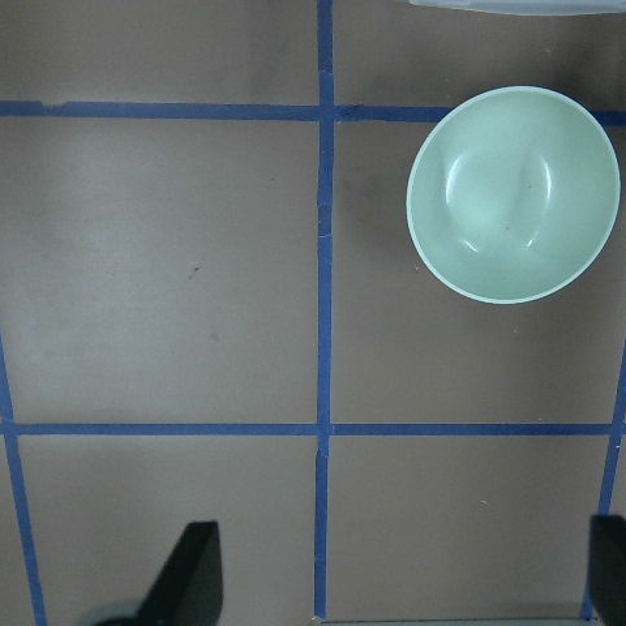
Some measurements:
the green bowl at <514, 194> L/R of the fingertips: right
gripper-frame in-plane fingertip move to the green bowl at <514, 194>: 4 in to the right, 4 in up
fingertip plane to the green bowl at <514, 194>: 11 in
